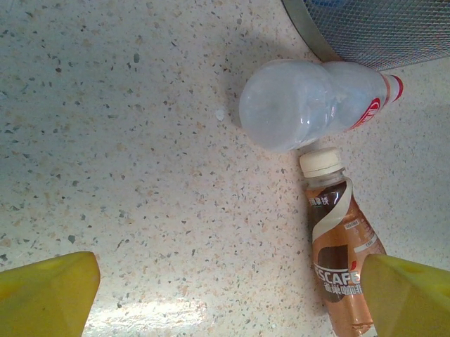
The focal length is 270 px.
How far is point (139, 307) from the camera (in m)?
0.160
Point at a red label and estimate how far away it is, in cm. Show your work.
Pixel: (374, 108)
Opposite edges: (359, 125), (380, 100)
Size in pixels = √((380 − 359)² + (125 − 100)²) = 33 px
True size ≈ 2.4 cm
Depth = focal length × true size ÷ size in pixels = 270 × 2.4 ÷ 33 = 19.6 cm
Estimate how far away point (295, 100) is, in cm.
14.9
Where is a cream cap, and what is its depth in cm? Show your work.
Pixel: (322, 161)
Opposite edges: (301, 167), (339, 157)
Size in pixels = √((339 − 301)² + (167 − 157)²) = 39 px
True size ≈ 3.0 cm
Depth = focal length × true size ÷ size in pixels = 270 × 3.0 ÷ 39 = 20.8 cm
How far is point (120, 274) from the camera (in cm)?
15.4
